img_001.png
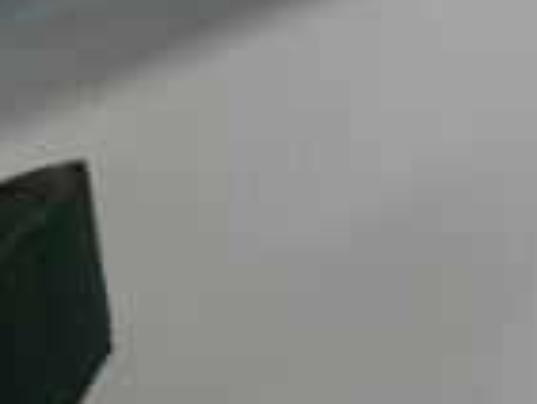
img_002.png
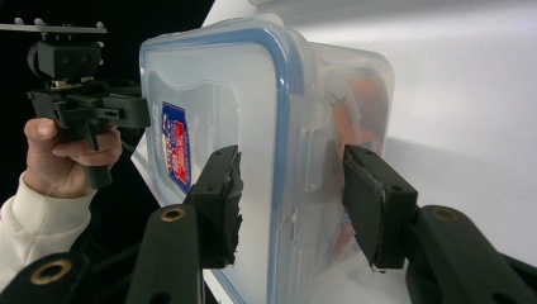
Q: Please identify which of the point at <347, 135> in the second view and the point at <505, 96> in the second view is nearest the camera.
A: point at <347, 135> in the second view
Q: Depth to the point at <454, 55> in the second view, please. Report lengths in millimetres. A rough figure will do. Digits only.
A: 166
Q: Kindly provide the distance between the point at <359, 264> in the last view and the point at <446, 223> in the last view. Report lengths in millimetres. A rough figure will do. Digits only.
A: 110
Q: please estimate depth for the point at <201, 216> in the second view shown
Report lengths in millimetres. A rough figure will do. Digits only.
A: 74
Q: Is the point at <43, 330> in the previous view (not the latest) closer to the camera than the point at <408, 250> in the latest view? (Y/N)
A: N
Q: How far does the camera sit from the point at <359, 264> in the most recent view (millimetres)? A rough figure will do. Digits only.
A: 163
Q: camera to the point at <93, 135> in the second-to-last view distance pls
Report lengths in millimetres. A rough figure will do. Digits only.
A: 230
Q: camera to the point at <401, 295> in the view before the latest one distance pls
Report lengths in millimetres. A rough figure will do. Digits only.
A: 206
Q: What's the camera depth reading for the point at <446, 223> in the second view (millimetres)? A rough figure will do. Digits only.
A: 66
